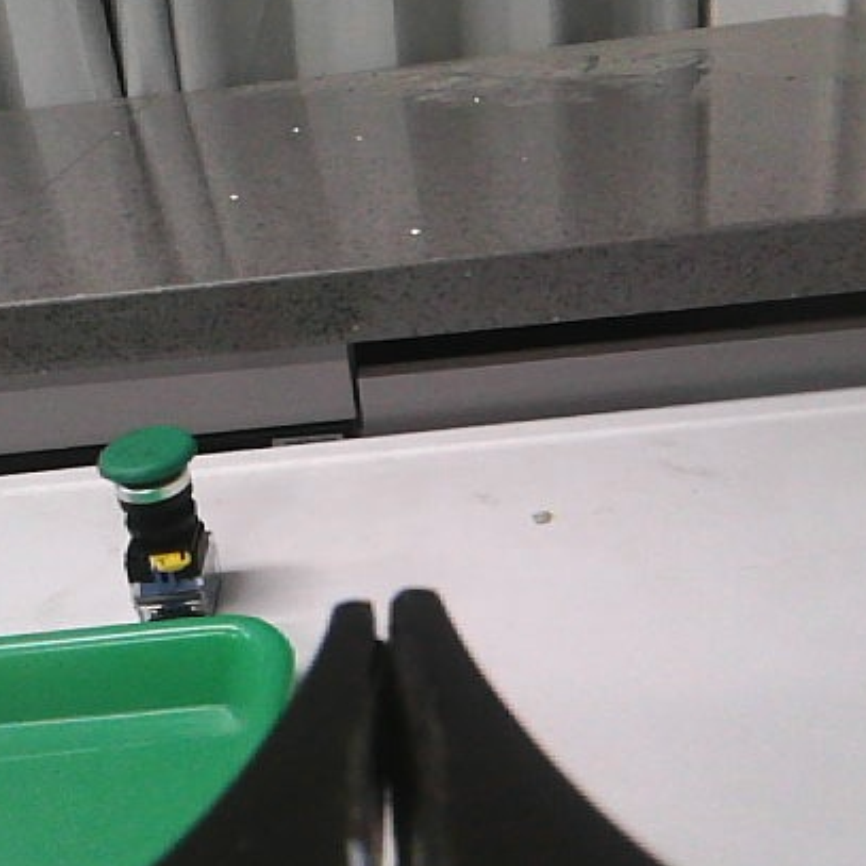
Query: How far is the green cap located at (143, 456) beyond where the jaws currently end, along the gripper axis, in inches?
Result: 10.7
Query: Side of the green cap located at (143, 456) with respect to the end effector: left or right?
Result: left
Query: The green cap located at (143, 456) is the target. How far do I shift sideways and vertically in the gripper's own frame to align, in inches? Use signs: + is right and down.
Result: -3.7, 3.8
